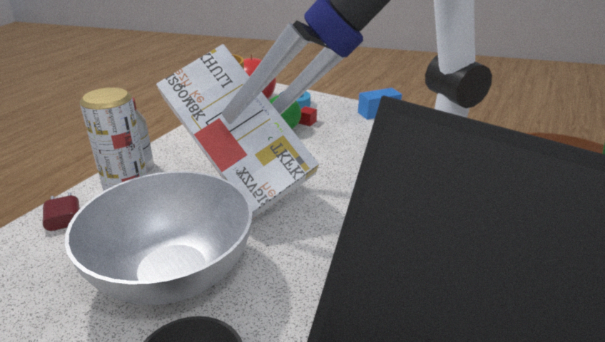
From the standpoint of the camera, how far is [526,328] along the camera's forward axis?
0.872 feet

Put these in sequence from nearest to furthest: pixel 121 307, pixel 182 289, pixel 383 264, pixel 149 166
pixel 383 264 < pixel 182 289 < pixel 121 307 < pixel 149 166

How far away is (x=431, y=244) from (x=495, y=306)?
5.2 cm

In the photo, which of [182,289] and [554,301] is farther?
[182,289]

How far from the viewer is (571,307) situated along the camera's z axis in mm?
254

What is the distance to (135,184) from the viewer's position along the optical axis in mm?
477

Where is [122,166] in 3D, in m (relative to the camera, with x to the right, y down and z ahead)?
(-0.202, -0.005, 0.510)

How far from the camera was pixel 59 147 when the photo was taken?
2027mm

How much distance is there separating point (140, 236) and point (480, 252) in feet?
1.126

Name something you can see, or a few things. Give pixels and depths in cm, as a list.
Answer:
- block [308, 116]: 72.4 cm
- can [113, 135]: 48.8 cm
- charger [59, 211]: 50.3 cm
- box [244, 143]: 50.6 cm

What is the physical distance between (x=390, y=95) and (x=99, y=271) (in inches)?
20.61

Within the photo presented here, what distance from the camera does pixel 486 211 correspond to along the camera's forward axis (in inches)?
10.90

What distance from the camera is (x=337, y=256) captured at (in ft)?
1.093

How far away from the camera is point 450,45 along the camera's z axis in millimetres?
582

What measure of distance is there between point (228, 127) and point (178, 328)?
0.230 meters

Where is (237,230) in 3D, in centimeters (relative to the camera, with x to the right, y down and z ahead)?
(-6.5, 6.0, 45.9)

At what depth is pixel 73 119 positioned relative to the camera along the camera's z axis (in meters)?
2.276
